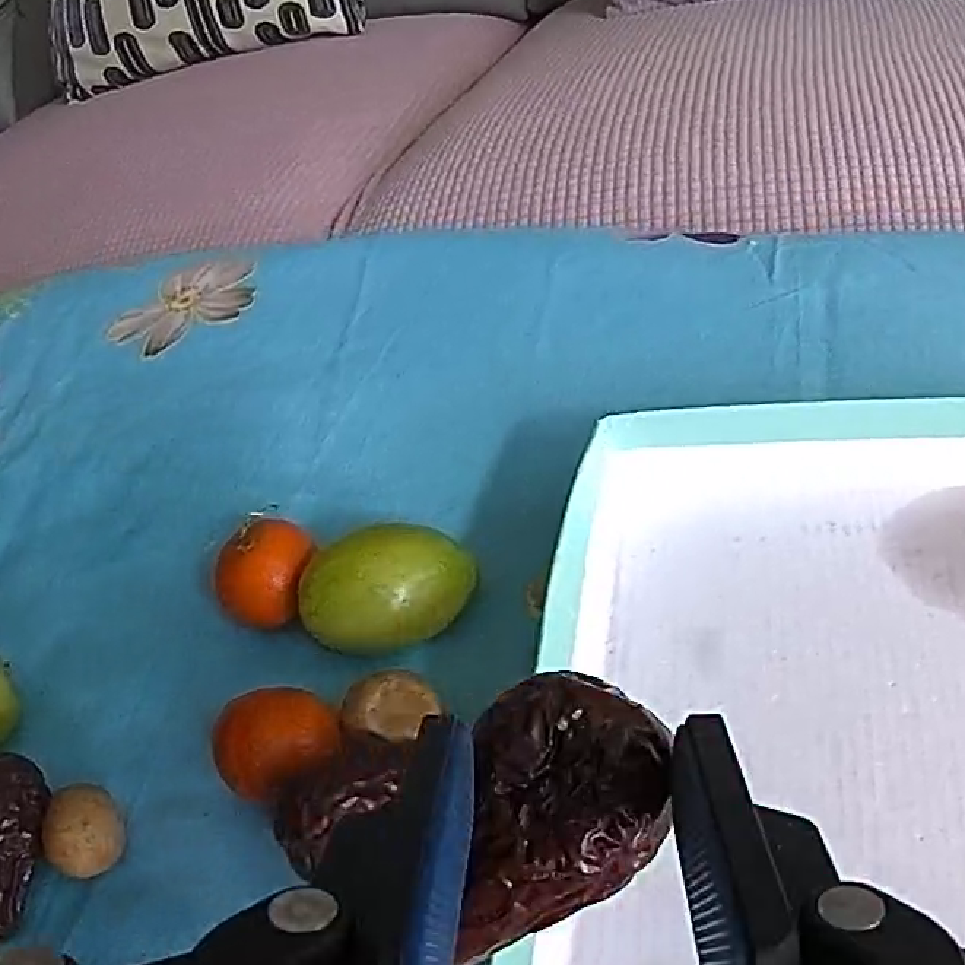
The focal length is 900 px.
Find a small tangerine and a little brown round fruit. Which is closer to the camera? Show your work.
Small tangerine: at (260, 573), depth: about 25.4 cm
Little brown round fruit: at (390, 702), depth: about 22.1 cm
Compare the depths: 22.1 < 25.4
Closer to the camera: little brown round fruit
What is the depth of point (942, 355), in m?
0.30
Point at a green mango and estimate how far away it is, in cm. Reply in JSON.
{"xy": [390, 587], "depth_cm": 24.1}
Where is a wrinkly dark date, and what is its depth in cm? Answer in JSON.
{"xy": [562, 810], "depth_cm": 11.7}
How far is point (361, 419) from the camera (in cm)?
32.9
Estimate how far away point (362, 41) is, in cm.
75.6
